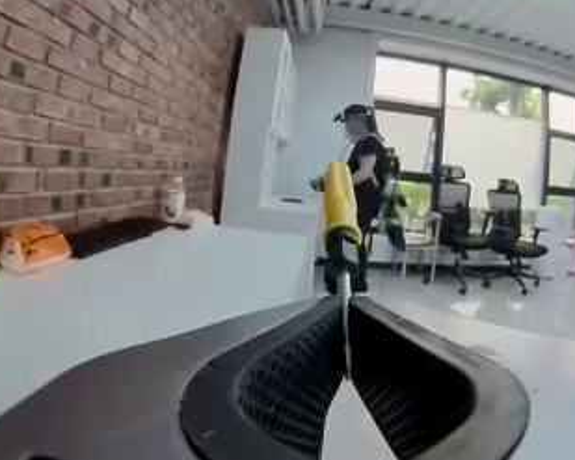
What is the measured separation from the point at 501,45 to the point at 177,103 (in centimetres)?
349.0

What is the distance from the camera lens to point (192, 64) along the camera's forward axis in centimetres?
114.8

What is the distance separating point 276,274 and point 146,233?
457mm

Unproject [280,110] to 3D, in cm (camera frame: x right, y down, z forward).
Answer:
(-6.8, -81.0, 181.7)

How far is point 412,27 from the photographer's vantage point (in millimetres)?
2317

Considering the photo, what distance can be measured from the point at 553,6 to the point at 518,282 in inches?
114.21

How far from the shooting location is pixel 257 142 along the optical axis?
5.380 ft

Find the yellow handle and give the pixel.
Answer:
[341,209]

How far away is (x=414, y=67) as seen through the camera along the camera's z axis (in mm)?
2779

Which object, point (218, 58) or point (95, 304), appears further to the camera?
point (218, 58)

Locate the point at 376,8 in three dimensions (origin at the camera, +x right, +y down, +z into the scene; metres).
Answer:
(0.907, -2.357, 2.292)

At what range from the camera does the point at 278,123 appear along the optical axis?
1.856 metres

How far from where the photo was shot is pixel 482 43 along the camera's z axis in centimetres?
222.2

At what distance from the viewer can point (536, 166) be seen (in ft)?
9.139

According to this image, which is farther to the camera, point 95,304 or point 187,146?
point 187,146

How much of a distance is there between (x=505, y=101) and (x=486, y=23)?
1.124m

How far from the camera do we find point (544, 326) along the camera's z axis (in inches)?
63.20

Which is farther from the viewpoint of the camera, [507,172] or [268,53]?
[507,172]
